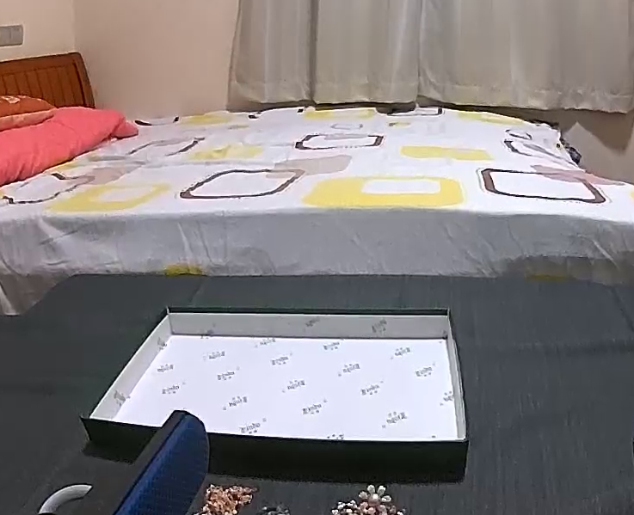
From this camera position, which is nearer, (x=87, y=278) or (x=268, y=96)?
(x=87, y=278)

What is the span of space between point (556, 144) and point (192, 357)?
140.8 cm

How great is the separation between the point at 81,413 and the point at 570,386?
479 millimetres

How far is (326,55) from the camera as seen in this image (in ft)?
6.54

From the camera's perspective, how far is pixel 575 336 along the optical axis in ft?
1.75

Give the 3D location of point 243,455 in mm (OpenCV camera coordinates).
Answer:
(-62, 152, 390)

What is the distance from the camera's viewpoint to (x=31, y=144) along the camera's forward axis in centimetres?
143.1

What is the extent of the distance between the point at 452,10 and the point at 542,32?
359 millimetres

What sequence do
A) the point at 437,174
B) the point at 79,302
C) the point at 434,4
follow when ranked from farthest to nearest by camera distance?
the point at 434,4
the point at 437,174
the point at 79,302

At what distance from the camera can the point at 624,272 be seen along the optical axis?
2.281 feet

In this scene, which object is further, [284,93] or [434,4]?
[284,93]

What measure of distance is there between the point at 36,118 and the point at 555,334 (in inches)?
66.10

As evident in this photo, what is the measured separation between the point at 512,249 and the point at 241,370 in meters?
0.43

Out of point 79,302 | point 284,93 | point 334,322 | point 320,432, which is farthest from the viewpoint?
point 284,93

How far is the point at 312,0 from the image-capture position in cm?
195.6

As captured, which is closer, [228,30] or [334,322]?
[334,322]

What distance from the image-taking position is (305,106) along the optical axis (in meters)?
2.14

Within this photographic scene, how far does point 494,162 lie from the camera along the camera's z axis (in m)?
1.08

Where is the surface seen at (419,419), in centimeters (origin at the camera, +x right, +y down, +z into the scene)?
(8.5, 14.0, 43.1)

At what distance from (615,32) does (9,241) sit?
2128mm

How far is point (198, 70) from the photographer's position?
2217 millimetres

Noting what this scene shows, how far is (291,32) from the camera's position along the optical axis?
2.02 metres

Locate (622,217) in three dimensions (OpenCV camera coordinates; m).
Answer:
(0.453, -0.062, 0.694)
